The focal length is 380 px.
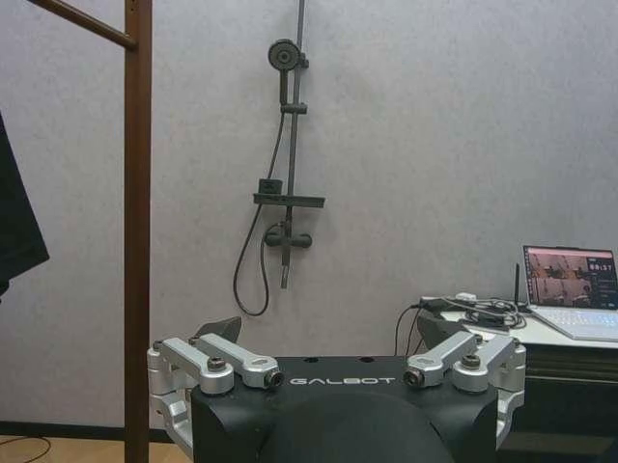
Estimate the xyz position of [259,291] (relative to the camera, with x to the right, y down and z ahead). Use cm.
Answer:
(-22.3, 23.6, 164.1)

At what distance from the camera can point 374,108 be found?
5.156 ft

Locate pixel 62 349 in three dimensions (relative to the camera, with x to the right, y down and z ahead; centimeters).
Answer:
(-110.7, 50.2, 167.6)

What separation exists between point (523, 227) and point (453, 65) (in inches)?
29.21

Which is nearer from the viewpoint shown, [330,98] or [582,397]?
[582,397]

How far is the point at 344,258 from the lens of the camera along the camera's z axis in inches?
64.06

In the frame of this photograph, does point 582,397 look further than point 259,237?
No

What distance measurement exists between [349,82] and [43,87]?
1.279 metres

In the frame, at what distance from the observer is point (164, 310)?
165.2cm

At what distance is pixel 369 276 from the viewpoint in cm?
163.3

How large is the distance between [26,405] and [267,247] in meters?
1.318

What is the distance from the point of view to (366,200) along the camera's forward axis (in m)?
1.605

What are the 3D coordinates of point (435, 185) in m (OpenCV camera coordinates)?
(0.526, -0.217, 1.597)

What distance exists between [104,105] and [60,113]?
0.194 metres

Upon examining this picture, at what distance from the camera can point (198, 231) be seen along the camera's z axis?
1621 mm

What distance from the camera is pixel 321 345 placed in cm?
166.1

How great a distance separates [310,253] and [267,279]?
215 millimetres

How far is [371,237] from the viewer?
5.311 ft

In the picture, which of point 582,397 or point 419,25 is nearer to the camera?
point 582,397

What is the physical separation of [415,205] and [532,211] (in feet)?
1.637

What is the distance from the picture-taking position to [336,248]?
5.329ft
